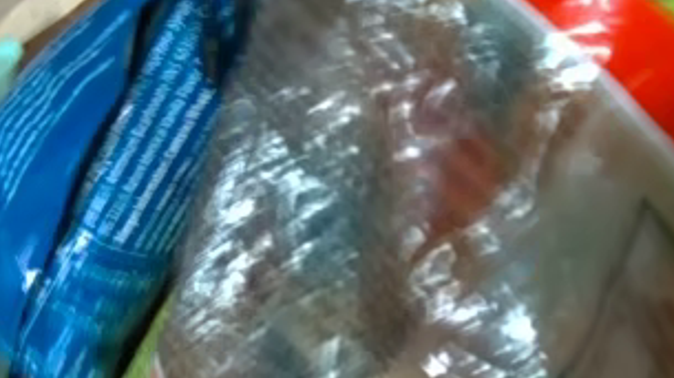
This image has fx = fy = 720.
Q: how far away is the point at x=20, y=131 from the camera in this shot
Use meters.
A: 0.145 meters.
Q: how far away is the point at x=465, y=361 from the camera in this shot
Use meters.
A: 0.079 meters.
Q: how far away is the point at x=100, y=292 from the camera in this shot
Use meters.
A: 0.150 meters.
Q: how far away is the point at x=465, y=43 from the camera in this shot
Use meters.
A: 0.085 meters.
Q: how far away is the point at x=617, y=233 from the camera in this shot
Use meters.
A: 0.071 meters.
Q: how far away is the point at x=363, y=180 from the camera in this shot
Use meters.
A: 0.094 meters.
